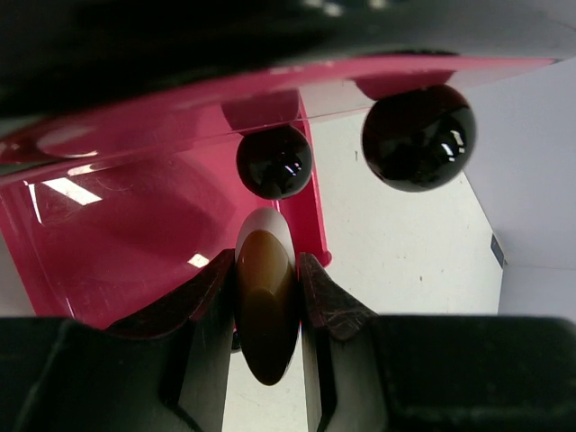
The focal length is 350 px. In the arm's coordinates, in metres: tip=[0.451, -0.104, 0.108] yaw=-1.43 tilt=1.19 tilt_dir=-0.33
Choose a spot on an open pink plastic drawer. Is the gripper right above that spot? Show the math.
Open pink plastic drawer: at (135, 234)
Going straight down, the gripper lands at: (163, 256)
Offset right in the picture ≈ -0.018 m
Offset up in the picture ≈ 0.012 m
Picture right, in the arm's axes = (cos(yaw), sin(yaw)) = (cos(-1.43), sin(-1.43)) = (0.140, -0.990)
Picture up, in the arm's axes = (-sin(yaw), cos(yaw)) = (0.990, 0.140)
Move = offset right × picture right + offset up × picture up = -0.018 × (0.140, -0.990) + 0.012 × (0.990, 0.140) = (0.009, 0.019) m
Goal = tip + move = (0.451, -0.104) + (0.009, 0.019) = (0.460, -0.085) m
Length of the move = √(0.009² + 0.019²) = 0.021 m
Lined up (within 0.02 m)? 0.021 ≥ 0.02, so no
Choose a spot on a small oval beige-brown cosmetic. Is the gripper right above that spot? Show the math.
Small oval beige-brown cosmetic: at (267, 315)
Going straight down, the gripper lands at: (163, 256)
Offset right in the picture ≈ -0.029 m (measured in the arm's xy plane; from this camera angle, the point appears right of the landing spot)
Offset up in the picture ≈ -0.016 m
Picture right, in the arm's axes = (cos(yaw), sin(yaw)) = (cos(-1.43), sin(-1.43)) = (0.140, -0.990)
Picture up, in the arm's axes = (-sin(yaw), cos(yaw)) = (0.990, 0.140)
Move = offset right × picture right + offset up × picture up = -0.029 × (0.140, -0.990) + (-0.016) × (0.990, 0.140) = (-0.020, 0.026) m
Goal = tip + move = (0.451, -0.104) + (-0.020, 0.026) = (0.431, -0.078) m
Length of the move = √((-0.020)² + 0.026²) = 0.033 m
Lined up (within 0.02 m)? 0.033 ≥ 0.02, so no
